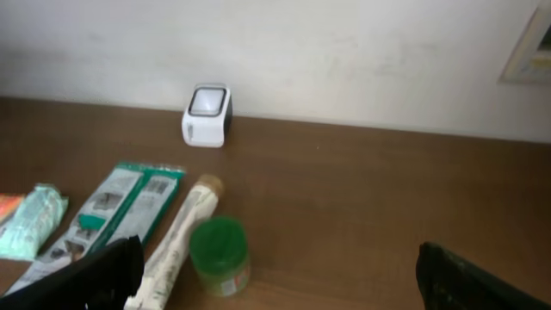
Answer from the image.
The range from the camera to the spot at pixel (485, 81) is fifty-four centimetres.
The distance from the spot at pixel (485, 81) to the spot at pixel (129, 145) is seventy-five centimetres.
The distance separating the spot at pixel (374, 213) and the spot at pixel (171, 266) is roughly thirty-one centimetres.
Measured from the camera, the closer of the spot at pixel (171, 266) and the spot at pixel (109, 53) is the spot at pixel (171, 266).
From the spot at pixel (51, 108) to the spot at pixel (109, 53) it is twenty-six centimetres.
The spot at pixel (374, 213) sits forty-five centimetres from the camera.
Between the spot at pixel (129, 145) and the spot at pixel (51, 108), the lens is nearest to the spot at pixel (129, 145).
